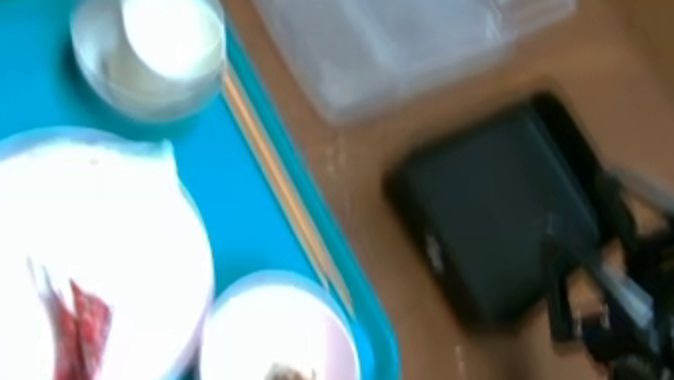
Q: What distance is pixel (295,91) from the camera at (millimeters)? Roughly is fine.
A: Approximately 602 mm.
Q: Based on this photo, what's the distance between pixel (621,5) and pixel (103,51) (millimeters)? Roughly is fine.
A: Somewhere around 794 mm.
Q: how far is pixel (295,91) from pixel (111,227) in real life
Answer in millimeters. Roughly is fine.
A: 227 mm or so.
